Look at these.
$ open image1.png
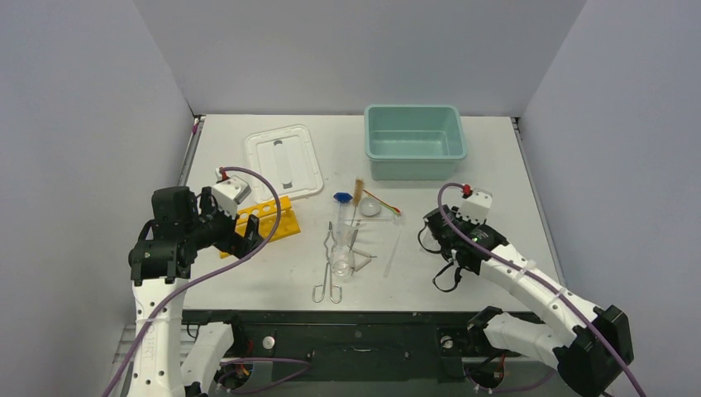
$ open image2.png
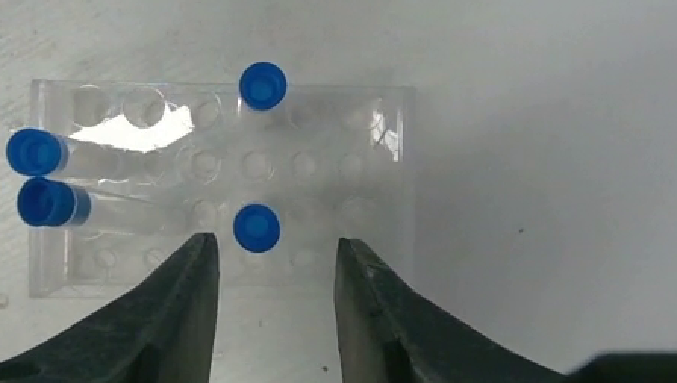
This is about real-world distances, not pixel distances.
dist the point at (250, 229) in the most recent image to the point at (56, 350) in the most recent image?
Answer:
My estimate is 116 mm.
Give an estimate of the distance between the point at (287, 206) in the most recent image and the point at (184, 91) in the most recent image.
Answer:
That's roughly 61 mm.
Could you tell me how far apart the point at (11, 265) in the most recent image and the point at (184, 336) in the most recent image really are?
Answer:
Roughly 185 mm in a straight line.
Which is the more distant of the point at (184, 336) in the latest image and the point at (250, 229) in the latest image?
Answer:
The point at (250, 229) in the latest image is further.
